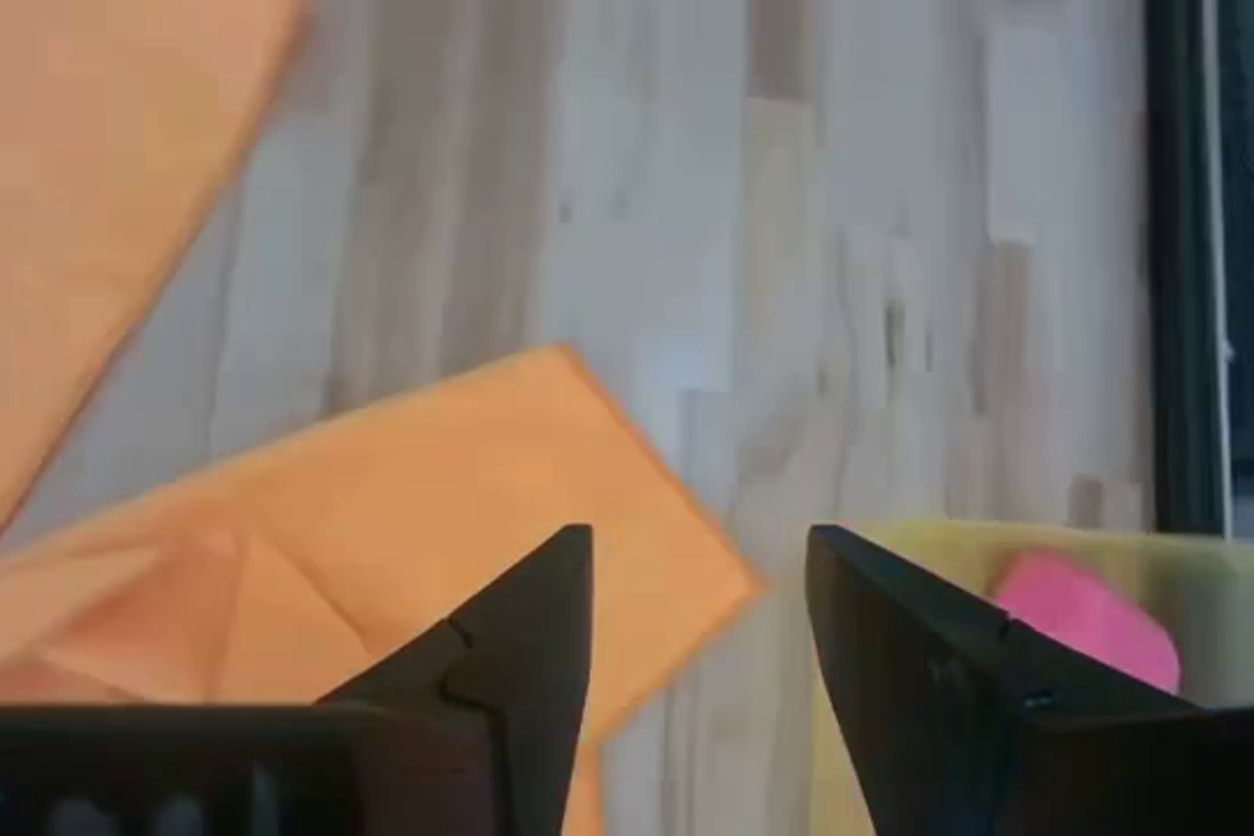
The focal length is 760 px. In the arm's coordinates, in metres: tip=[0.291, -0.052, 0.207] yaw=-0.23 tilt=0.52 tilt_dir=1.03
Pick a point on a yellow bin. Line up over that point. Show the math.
Yellow bin: pixel (1218, 609)
Spot straight below the gripper: (563, 535)
Error right in the image ≈ 0.287 m
Error up in the image ≈ -0.031 m
Image right, in the arm's axes = (cos(yaw), sin(yaw)) = (cos(-0.23), sin(-0.23)) = (0.974, -0.228)
Image up, in the arm's axes = (-sin(yaw), cos(yaw)) = (0.228, 0.974)
Move = error right · image right + error up · image up = 0.287 · (0.974, -0.228) + (-0.031) · (0.228, 0.974) = (0.272, -0.096) m
Goal = tip + move = (0.291, -0.052) + (0.272, -0.096) = (0.563, -0.148) m
Distance to move = √(0.272² + (-0.096)²) = 0.288 m
Lined up before moving (within 0.02 m)? 0.288 ≥ 0.02, so no
